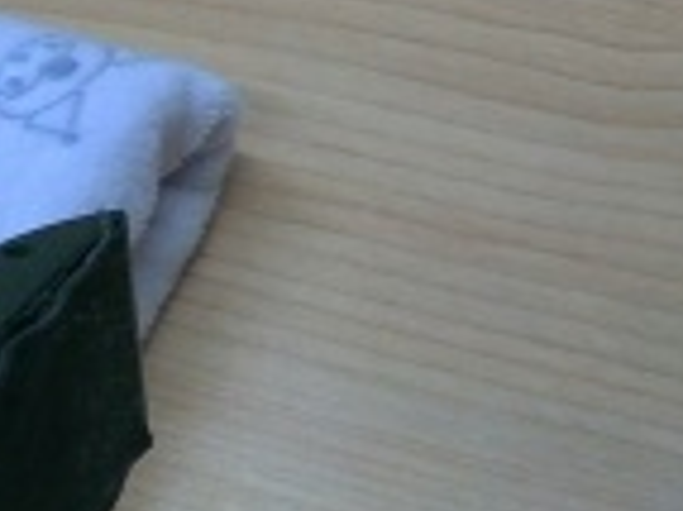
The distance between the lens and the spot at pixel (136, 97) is 15.9 cm.
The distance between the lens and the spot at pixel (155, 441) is 15.9 cm.
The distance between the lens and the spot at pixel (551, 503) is 14.2 cm.
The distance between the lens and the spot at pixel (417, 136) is 18.3 cm.
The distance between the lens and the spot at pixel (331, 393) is 15.8 cm.
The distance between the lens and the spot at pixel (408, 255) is 16.9 cm.
